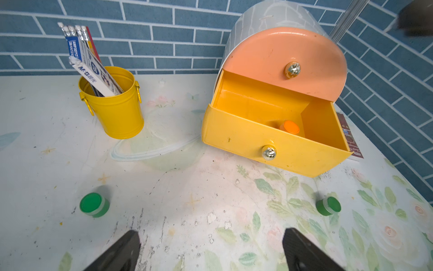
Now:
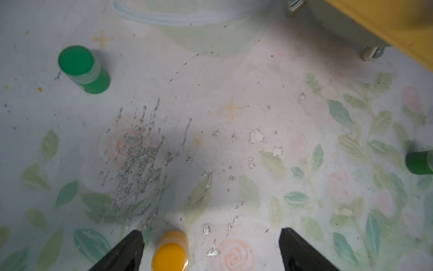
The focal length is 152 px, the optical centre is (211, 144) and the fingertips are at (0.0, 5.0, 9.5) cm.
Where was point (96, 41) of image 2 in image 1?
[100, 180]
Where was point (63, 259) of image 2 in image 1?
out of view
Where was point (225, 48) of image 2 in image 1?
[183, 163]
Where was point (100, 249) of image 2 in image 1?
out of view
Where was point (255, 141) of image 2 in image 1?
[211, 221]
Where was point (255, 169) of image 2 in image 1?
[214, 243]
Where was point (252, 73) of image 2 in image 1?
[202, 174]
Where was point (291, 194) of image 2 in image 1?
[244, 255]
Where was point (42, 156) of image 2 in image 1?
out of view
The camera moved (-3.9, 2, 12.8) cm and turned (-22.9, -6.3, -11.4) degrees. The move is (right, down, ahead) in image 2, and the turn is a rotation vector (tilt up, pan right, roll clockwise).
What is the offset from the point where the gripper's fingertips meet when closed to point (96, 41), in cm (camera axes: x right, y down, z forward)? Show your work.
In image 1: (100, 180)
Lens distortion: small, but non-square pixels can throw off triangulation
Depth ≈ 18.7 cm
Right of the camera ≈ -14.2 cm
Down from the camera ≈ -12.0 cm
From the fingertips = (right, down, depth) - fingertips = (-14.2, -12.0, 18.7) - (0.0, 5.0, 9.5) = (-14.2, -17.0, 9.2) cm
Between the fingers? no
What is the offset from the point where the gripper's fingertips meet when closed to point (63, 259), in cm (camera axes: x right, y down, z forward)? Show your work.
In image 1: out of view, so can't triangulate
Depth ≈ 14.7 cm
Right of the camera ≈ -14.5 cm
Down from the camera ≈ 10.4 cm
From the fingertips = (right, down, depth) - fingertips = (-14.5, 10.4, 14.7) - (0.0, 5.0, 9.5) = (-14.5, 5.4, 5.2) cm
Between the fingers? no
